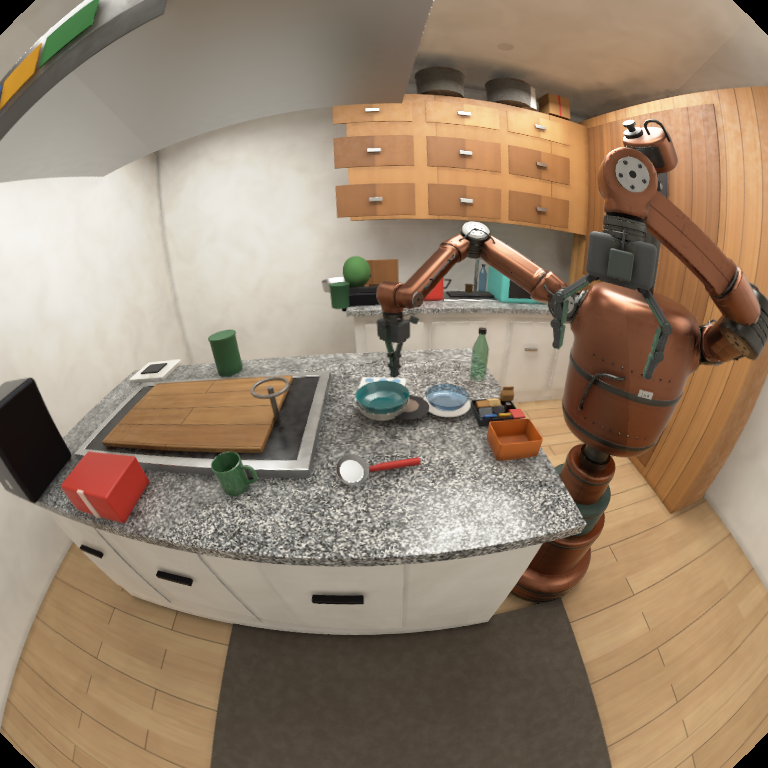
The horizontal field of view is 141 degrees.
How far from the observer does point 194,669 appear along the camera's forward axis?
809 millimetres

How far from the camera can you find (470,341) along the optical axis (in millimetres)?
2381

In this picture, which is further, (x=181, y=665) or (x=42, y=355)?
(x=42, y=355)

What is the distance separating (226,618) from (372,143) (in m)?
3.060

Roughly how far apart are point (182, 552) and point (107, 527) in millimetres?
248

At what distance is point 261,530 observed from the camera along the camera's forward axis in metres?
0.648

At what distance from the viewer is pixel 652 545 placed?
4.010 ft

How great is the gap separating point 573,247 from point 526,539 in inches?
114.82

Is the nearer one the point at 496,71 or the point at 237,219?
the point at 496,71

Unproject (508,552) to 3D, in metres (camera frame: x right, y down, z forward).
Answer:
(0.345, 0.467, 0.733)

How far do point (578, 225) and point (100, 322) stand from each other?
13.657ft

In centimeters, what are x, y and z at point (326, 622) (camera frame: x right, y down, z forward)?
(-22.4, 92.8, 95.6)

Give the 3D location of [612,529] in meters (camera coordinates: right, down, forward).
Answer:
(1.399, 0.891, 1.409)

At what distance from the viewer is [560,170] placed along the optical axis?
1.912 meters

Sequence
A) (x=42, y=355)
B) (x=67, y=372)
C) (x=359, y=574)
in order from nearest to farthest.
(x=359, y=574) → (x=42, y=355) → (x=67, y=372)

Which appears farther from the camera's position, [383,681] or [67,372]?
[67,372]

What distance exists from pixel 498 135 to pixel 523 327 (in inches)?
63.47

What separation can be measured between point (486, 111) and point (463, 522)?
8.978 feet

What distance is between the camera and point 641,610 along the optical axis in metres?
0.910

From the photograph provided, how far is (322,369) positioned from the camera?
138.3 cm

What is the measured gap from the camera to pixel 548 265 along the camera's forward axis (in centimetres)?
289.3

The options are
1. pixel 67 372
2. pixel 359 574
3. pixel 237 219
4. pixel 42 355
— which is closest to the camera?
pixel 359 574

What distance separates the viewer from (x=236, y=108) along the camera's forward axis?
738 millimetres
